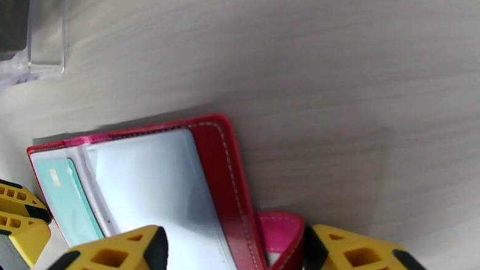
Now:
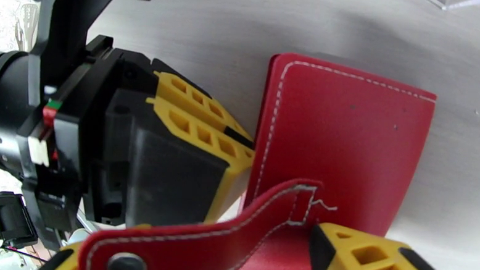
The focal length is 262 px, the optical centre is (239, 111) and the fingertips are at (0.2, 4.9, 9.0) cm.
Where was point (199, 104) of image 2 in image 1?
[9, 197]
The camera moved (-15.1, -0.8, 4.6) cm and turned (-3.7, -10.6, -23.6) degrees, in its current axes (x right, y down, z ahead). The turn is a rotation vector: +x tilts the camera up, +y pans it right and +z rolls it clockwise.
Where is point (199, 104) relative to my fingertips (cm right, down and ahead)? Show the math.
In image 1: (9, 197)
Lens distortion: too large to triangulate
Depth by eye ≈ 12.3 cm
Right of the camera = (x − centre x) × depth / focal length = (199 − 239) × 12.3 / 262 = -1.9 cm
Down from the camera = (y − centre y) × depth / focal length = (104 − 111) × 12.3 / 262 = -0.3 cm
Offset = (right, down, depth) − fingertips = (-1.9, -0.3, 12.3) − (0.2, 4.9, 9.0) = (-2.1, -5.2, 3.3) cm
Between the fingers? no
